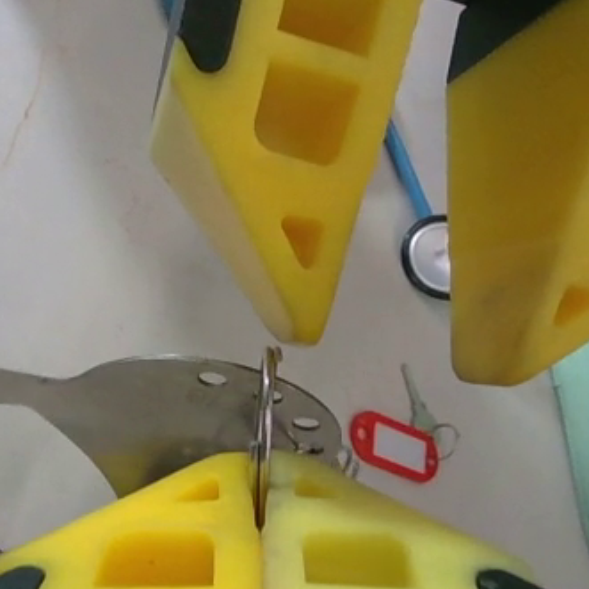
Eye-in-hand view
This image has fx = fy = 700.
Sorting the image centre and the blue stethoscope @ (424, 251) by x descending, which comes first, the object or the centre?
the object

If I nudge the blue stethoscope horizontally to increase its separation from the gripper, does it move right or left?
right

